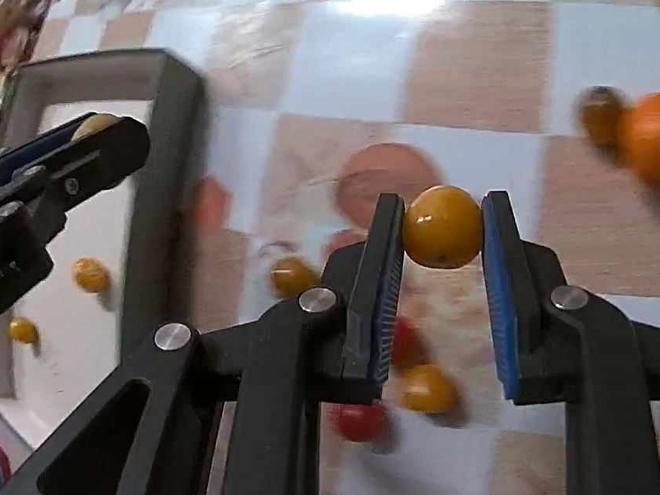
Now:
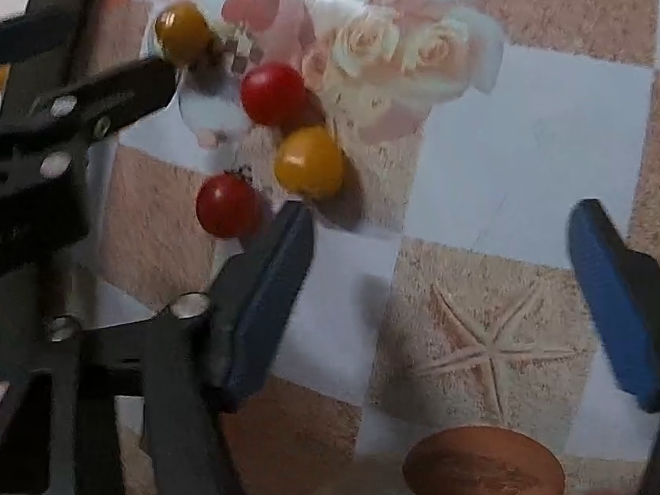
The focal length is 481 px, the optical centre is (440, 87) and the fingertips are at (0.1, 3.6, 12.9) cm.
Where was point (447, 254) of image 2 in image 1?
[534, 438]
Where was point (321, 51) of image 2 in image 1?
[422, 299]
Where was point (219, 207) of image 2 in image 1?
[352, 422]
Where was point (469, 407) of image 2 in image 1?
out of view
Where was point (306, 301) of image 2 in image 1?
[418, 472]
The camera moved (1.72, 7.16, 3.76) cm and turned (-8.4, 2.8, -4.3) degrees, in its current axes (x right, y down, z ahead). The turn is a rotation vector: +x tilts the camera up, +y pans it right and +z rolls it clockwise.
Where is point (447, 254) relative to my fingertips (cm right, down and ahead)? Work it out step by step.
In image 1: (534, 438)
Lens distortion: too large to triangulate
Estimated depth ≈ 13.8 cm
Right of the camera ≈ 0.2 cm
Down from the camera ≈ 5.0 cm
Offset = (right, down, depth) - fingertips = (0.2, 5.0, 13.8) - (0.1, 3.6, 12.9) = (0.1, 1.4, 0.9) cm
Would the fingertips close on that exact spot? maybe
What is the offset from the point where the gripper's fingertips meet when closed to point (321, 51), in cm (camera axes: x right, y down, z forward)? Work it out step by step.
In image 1: (422, 299)
Lens distortion: too large to triangulate
Estimated depth ≈ 16.1 cm
Right of the camera ≈ -4.1 cm
Down from the camera ≈ -1.3 cm
Offset = (right, down, depth) - fingertips = (-4.1, -1.3, 16.1) - (0.1, 3.6, 12.9) = (-4.2, -4.9, 3.2) cm
Would the fingertips close on that exact spot? no
